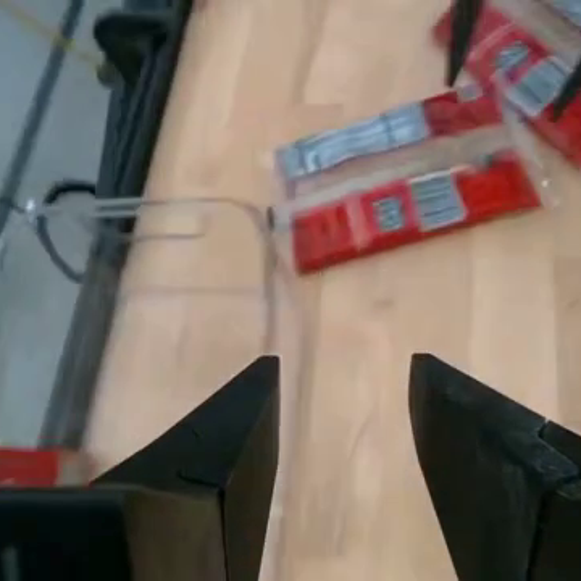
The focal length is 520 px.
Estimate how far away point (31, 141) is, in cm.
177.0
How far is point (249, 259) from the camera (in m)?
0.370
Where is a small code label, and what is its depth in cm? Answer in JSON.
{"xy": [436, 199], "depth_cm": 33.1}
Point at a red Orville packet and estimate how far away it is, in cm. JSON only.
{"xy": [512, 62], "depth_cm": 35.2}
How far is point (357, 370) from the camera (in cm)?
32.0
